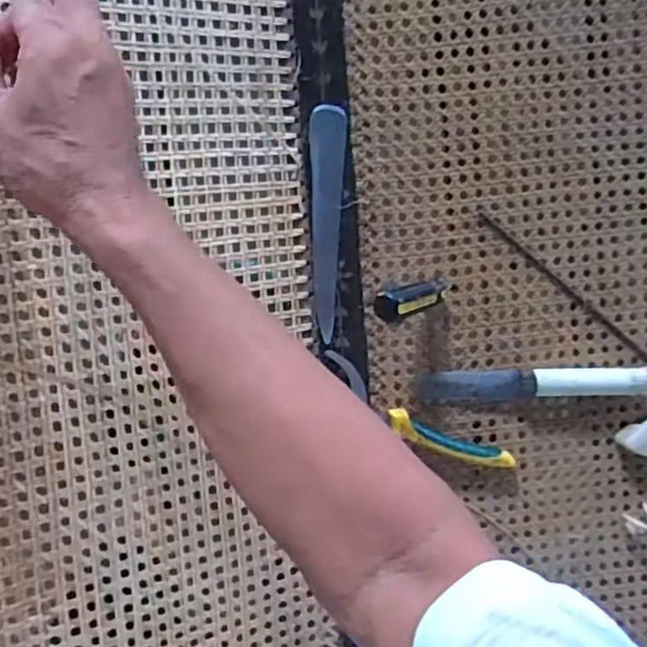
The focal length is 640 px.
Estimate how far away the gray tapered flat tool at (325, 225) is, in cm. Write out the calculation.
Opposite edges: (327, 105), (327, 346)
Physical size across the view ≈ 19.3 cm
Apparent size = 346 − 105 = 241 px
Distance = focal length × physical size / apparent size = 640 × 19.3 / 241 = 51.3 cm
